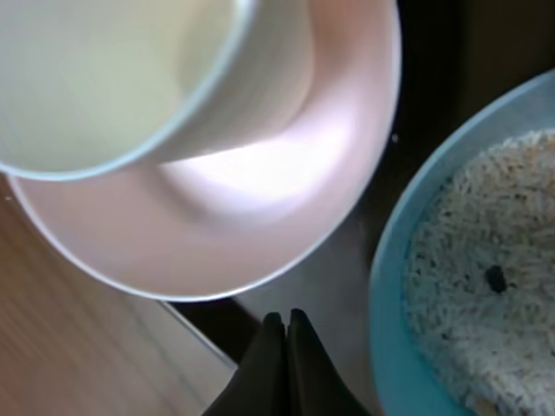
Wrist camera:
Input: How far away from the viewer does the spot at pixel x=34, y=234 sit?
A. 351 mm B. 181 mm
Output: B
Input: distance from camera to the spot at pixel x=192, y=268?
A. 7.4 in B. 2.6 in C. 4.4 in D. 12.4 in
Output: C
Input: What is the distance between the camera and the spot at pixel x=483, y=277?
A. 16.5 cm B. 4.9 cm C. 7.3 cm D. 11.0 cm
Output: D
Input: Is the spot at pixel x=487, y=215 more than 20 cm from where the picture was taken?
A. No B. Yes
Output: A
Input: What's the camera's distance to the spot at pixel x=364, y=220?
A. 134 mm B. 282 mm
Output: A
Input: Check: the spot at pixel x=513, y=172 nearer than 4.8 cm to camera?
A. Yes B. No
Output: B
